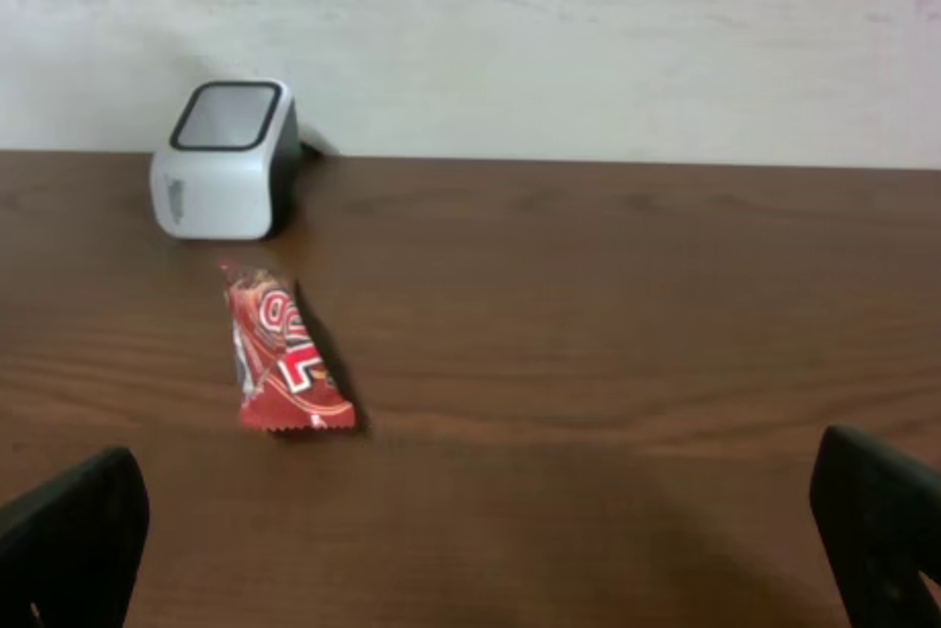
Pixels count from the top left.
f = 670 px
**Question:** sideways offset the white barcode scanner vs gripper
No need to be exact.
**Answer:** The arm's lateral step to align the jaws with the white barcode scanner is 7 inches left.

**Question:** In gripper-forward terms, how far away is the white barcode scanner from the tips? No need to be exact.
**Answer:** Only counting the approach direction, the white barcode scanner is forward of the fingertip plane by 15 inches.

